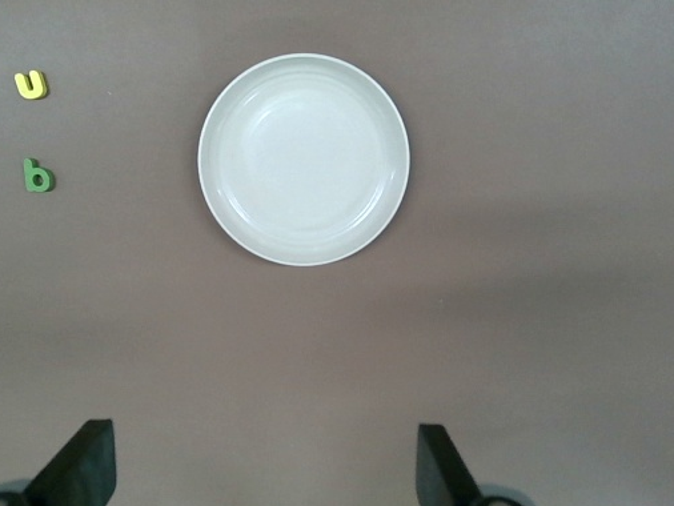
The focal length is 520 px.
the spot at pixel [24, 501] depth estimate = 11 centimeters
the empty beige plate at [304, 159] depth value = 50 centimeters
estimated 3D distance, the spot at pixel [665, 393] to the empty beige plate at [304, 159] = 48 centimeters
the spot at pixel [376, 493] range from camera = 62 centimeters
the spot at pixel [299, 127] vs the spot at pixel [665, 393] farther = the spot at pixel [665, 393]
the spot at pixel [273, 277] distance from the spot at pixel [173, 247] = 11 centimeters
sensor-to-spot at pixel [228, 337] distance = 55 centimeters
